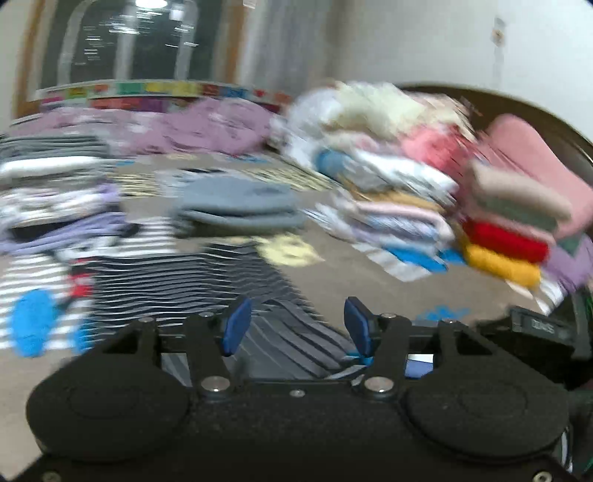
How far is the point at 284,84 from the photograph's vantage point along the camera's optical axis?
1.68 meters

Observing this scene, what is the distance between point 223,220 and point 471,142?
0.94 metres

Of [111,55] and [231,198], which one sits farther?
[111,55]

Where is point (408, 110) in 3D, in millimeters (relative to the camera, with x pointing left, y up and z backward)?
(-345, 400, -748)

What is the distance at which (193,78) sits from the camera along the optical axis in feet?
4.67

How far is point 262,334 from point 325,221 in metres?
0.38

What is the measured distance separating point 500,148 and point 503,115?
198 mm

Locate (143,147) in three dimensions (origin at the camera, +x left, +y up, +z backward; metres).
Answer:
(0.726, 0.432, -1.107)

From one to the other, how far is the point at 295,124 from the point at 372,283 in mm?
1021

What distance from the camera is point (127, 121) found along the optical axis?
46.08 inches

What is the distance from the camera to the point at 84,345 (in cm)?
18.7

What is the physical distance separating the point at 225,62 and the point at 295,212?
1.55m

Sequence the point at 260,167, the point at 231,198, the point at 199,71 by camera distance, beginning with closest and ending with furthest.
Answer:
1. the point at 231,198
2. the point at 260,167
3. the point at 199,71

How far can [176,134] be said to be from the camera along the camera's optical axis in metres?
1.23

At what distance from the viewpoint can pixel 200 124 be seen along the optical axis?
1.34m

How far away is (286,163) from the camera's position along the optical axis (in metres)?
1.20

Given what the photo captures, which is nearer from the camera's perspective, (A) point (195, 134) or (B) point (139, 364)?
(B) point (139, 364)

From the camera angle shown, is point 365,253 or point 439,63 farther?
point 439,63

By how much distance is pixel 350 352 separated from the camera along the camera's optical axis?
0.767 ft

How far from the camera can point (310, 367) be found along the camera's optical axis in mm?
211

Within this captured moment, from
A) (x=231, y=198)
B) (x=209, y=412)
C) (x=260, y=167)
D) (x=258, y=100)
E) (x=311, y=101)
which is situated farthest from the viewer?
(x=258, y=100)

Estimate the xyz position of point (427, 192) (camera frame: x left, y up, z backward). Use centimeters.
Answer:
(-23.8, 8.7, -46.8)

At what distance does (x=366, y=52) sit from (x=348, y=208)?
63.30 inches
